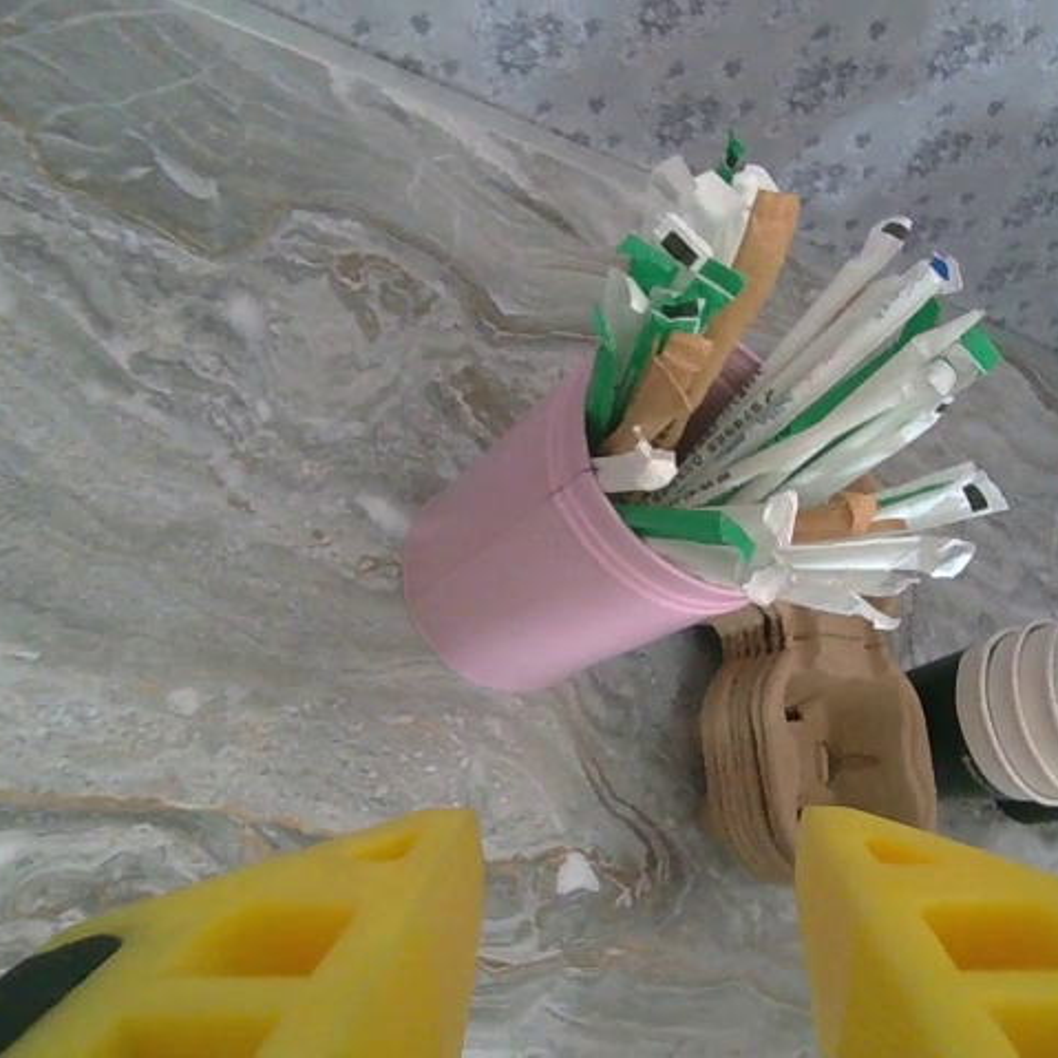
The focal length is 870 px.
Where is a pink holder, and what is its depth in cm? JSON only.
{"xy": [531, 584], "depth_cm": 30.7}
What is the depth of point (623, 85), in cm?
53.1
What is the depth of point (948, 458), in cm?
66.4
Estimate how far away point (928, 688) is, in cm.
44.4
